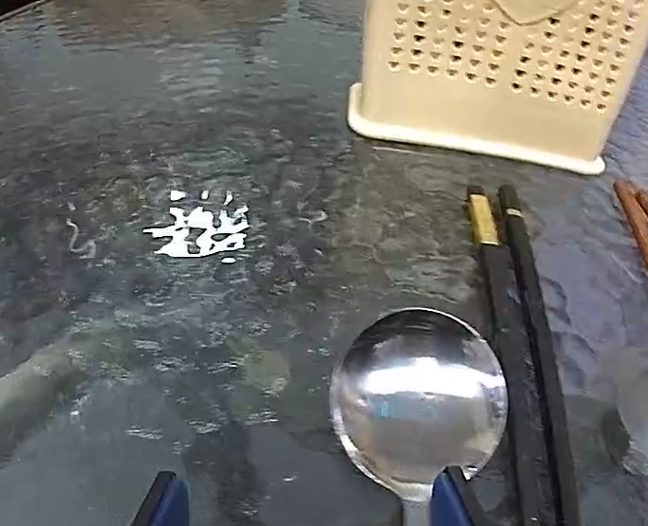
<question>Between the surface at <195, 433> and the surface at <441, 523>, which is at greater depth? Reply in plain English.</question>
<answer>Comparing the surface at <195, 433> with the surface at <441, 523>, the object at greater depth is the surface at <195, 433>.</answer>
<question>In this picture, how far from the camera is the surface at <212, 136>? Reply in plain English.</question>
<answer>The distance between the camera and the surface at <212, 136> comes out to 271 mm.</answer>
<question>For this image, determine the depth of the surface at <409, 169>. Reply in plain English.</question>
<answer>The distance from the camera to the surface at <409, 169> is 262 mm.</answer>
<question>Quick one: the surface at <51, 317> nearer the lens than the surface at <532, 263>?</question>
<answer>Yes</answer>
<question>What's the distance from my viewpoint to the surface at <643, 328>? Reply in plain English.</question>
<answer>The estimated depth of the surface at <643, 328> from the camera is 198 mm.</answer>
